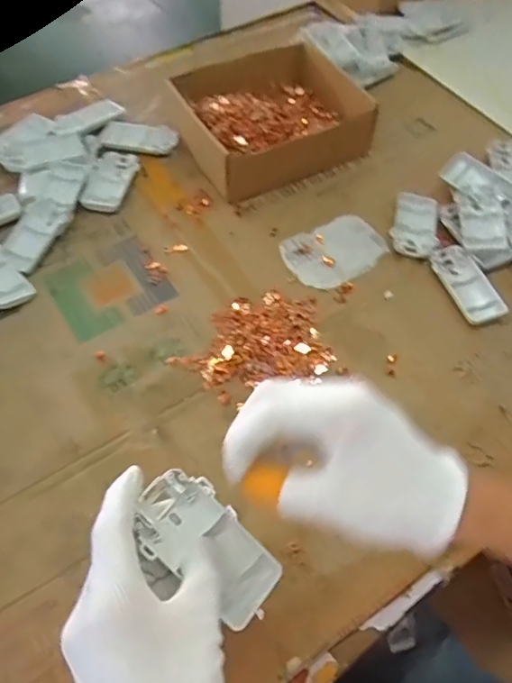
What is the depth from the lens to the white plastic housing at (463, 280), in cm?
57.3
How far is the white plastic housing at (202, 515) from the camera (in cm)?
31.4
